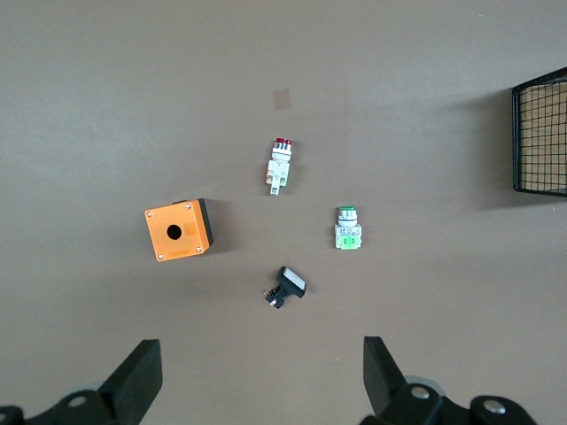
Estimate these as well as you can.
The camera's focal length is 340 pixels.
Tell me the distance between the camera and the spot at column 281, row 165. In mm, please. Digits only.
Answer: 505
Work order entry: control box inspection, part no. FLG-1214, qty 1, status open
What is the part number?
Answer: FLG-1214
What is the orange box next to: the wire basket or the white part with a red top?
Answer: The white part with a red top
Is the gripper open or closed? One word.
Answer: Open
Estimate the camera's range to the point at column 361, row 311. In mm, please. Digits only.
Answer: 569
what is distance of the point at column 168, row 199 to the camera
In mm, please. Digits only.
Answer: 549
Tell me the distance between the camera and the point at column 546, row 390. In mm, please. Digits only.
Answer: 581
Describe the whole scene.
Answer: Four small objects lie spread out on a plain grey-beige surface: an orange box with a dark round hole, two white parts with red and green details, and a small black part. A black wire basket is partly visible at the right edge. Two black gripper fingers reach in from the bottom.
